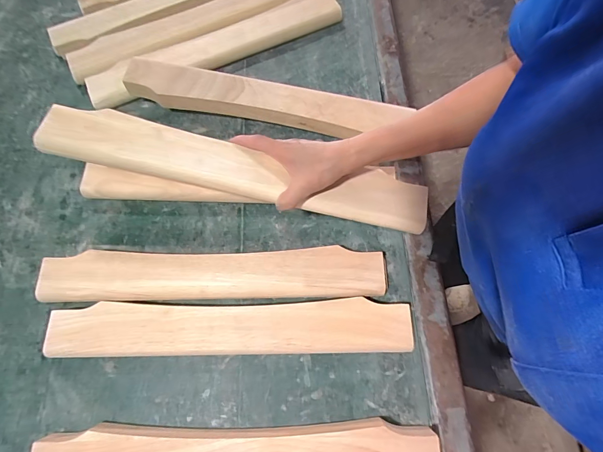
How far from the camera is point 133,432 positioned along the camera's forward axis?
16.33 inches

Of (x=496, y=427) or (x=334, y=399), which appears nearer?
(x=334, y=399)

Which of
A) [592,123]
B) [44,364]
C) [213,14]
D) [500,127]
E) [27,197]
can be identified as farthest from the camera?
[213,14]

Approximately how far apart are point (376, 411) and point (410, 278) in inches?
7.31

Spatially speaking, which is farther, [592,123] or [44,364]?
[44,364]

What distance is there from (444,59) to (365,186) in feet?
4.50

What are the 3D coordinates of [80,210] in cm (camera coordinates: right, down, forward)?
(-35.6, -2.4, 53.8)

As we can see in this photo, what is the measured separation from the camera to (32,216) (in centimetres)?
53.5

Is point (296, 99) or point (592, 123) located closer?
point (592, 123)

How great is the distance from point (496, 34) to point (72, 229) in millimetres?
1852

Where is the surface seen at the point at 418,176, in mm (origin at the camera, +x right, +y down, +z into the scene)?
(198, -84, 566)

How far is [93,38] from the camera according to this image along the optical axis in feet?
2.06

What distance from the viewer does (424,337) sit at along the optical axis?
0.47 metres

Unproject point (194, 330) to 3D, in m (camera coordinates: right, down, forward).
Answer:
(-0.143, 0.139, 0.447)

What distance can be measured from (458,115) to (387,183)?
11.3cm

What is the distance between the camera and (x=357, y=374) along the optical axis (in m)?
0.45

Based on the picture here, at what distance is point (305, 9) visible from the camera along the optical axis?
2.121ft

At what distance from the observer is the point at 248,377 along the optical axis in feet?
1.49

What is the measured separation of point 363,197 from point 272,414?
30.7cm

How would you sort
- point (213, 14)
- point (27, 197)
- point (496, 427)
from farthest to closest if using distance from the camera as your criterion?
point (496, 427), point (213, 14), point (27, 197)

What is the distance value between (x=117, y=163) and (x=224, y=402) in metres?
0.34

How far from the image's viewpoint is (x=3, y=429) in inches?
17.17

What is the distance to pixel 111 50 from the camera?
0.62 metres
